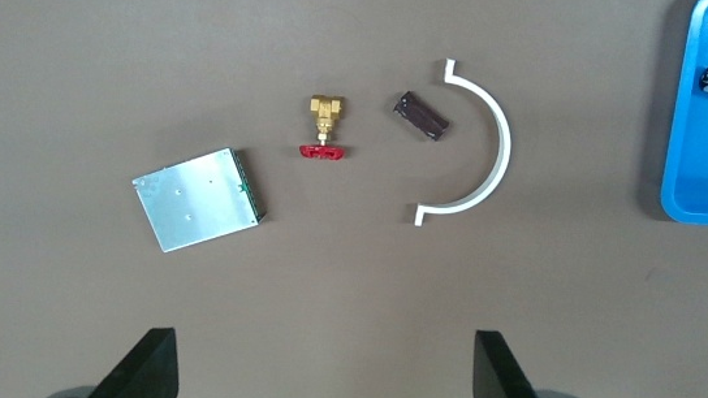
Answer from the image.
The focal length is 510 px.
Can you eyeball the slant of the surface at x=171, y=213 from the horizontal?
1°
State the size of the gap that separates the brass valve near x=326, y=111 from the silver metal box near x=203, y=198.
9.6 centimeters
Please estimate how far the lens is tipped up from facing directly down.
17°
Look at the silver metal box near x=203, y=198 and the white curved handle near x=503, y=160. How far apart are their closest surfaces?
18.5 centimeters
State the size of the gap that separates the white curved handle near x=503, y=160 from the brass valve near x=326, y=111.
11.4 centimeters
